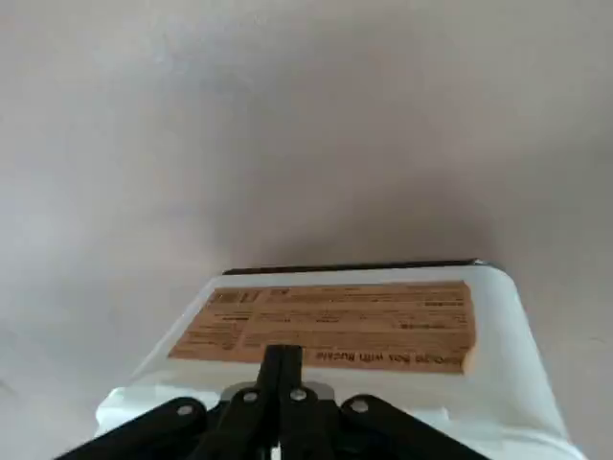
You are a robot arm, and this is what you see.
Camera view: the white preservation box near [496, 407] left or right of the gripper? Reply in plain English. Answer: I'd say right.
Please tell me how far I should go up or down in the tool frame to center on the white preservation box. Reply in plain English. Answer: That's 2 millimeters down, gripper frame.
